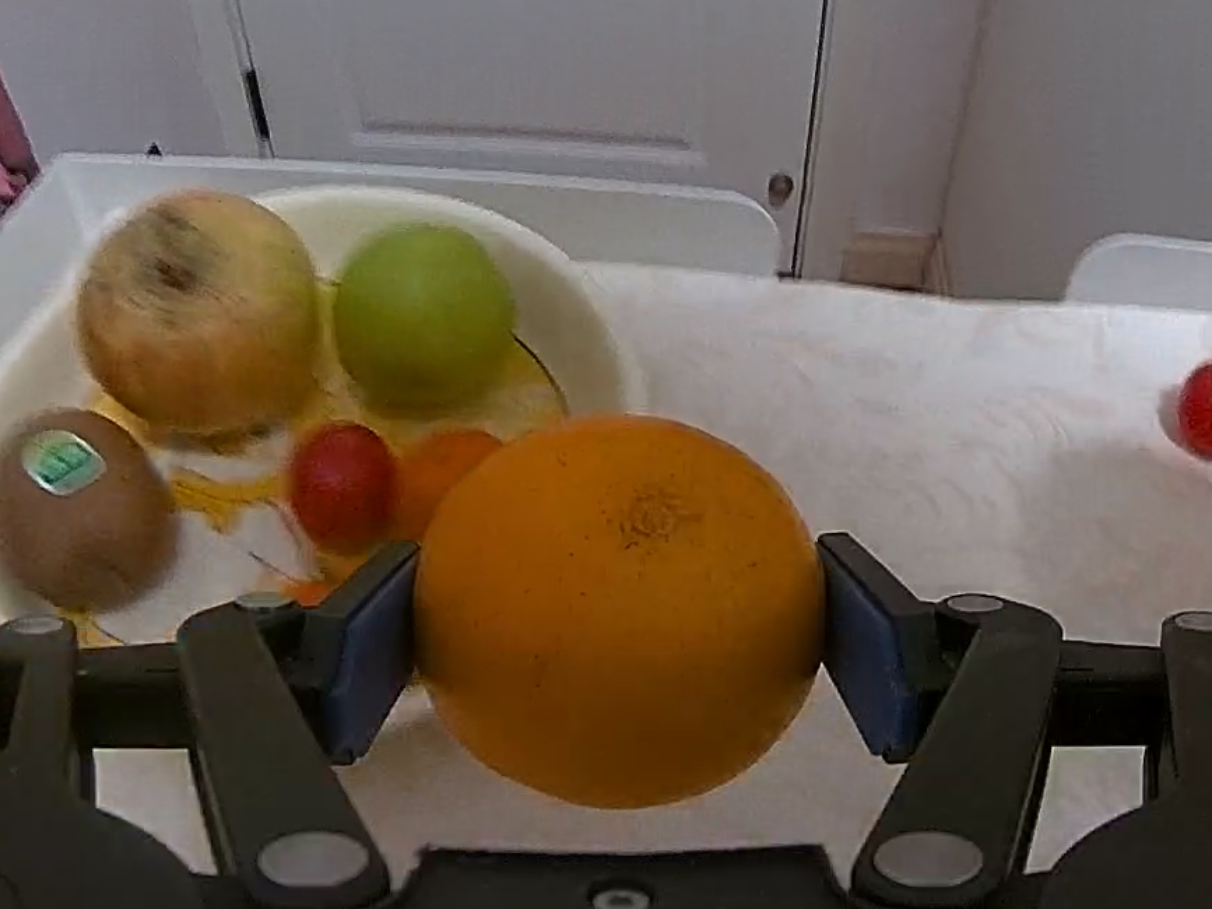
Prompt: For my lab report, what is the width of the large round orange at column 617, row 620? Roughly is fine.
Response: 5 centimeters

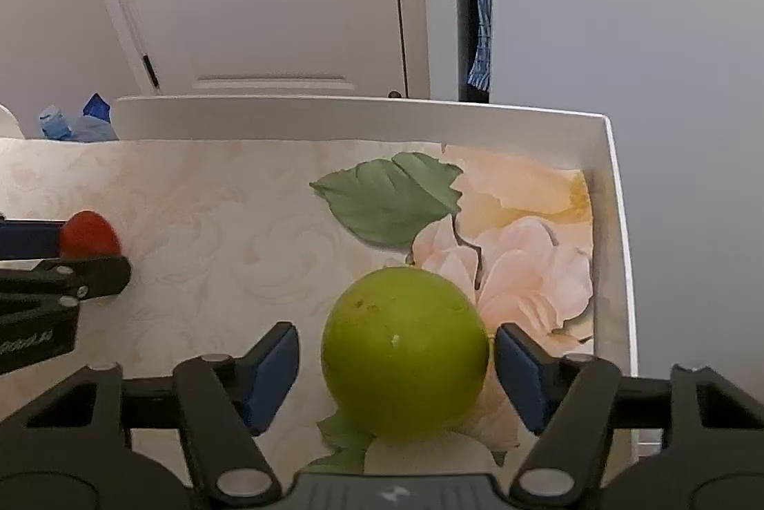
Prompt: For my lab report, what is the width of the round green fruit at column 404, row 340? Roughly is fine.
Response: 5 centimeters

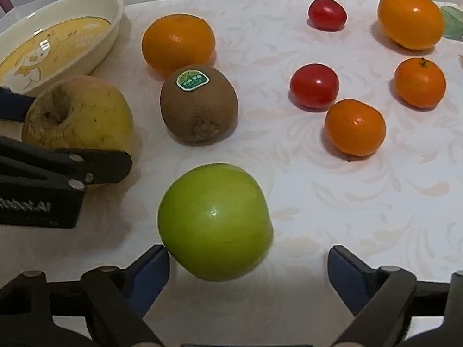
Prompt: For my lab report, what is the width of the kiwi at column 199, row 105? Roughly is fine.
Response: 5 centimeters

